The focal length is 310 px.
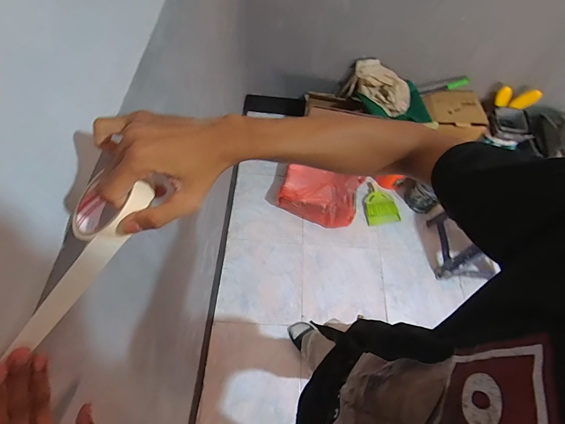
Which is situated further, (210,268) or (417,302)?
(417,302)

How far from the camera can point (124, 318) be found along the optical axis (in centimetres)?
50.2

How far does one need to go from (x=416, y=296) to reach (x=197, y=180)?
139.8cm

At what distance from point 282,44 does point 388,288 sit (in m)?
1.202

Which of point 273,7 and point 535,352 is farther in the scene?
point 273,7

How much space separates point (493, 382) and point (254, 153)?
0.276 metres

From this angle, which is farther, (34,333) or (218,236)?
(218,236)

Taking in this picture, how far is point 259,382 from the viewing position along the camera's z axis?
1265 mm

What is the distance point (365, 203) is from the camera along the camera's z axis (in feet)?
5.114

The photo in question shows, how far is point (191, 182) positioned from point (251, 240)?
1242 millimetres

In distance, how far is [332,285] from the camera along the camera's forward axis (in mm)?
1446

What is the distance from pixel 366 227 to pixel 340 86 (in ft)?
2.390

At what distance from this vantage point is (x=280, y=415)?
1202 mm

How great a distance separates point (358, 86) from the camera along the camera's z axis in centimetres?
151.6

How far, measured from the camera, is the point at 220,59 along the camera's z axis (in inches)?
61.29

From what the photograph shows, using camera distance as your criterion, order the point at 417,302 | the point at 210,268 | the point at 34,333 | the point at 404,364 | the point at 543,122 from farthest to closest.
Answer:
the point at 543,122
the point at 417,302
the point at 210,268
the point at 404,364
the point at 34,333

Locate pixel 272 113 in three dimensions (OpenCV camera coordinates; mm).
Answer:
(-58, -576, 1833)

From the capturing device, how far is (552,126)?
1.615 metres

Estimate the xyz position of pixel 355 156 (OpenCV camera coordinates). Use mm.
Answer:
(86, -66, 371)

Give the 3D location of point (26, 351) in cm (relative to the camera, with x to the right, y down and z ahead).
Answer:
(-21.8, 11.9, 26.8)

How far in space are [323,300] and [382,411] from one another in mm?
1126

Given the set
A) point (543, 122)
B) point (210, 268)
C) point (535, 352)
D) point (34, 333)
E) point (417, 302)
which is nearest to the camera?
point (535, 352)

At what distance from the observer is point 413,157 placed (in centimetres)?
37.7
